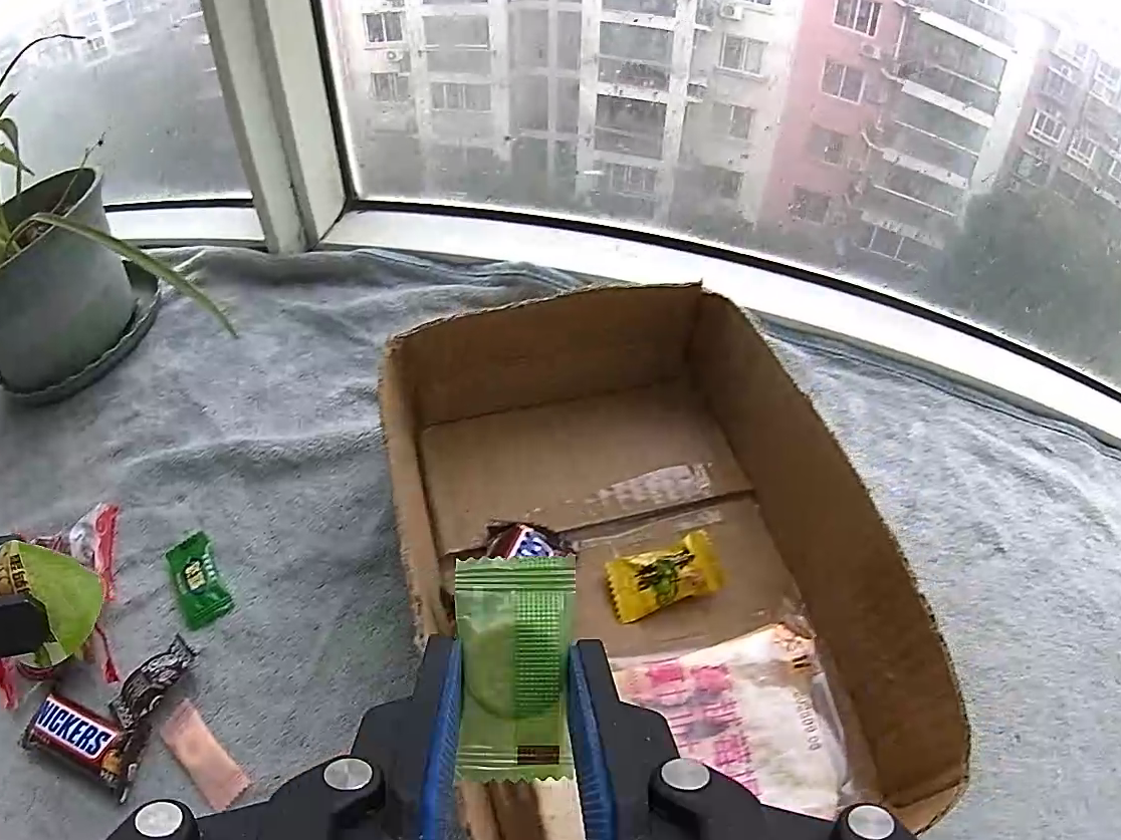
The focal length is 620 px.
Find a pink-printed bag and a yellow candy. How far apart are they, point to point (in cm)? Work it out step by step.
Pink-printed bag: at (735, 720), depth: about 18.5 cm
Yellow candy: at (662, 574), depth: about 25.3 cm
Offset across the image: about 4.3 cm
Depth offset = 25.3 - 18.5 = 6.8 cm
Total distance = sqrt(offset across the image^2 + depth offset^2) = sqrt(4.3^2 + 6.8^2) = 8.0 cm
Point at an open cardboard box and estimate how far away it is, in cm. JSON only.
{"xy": [846, 509], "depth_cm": 22.3}
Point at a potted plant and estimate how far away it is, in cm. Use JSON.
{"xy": [32, 298], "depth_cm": 28.6}
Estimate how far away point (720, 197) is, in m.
0.336
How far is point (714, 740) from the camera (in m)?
0.182
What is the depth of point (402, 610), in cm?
26.0
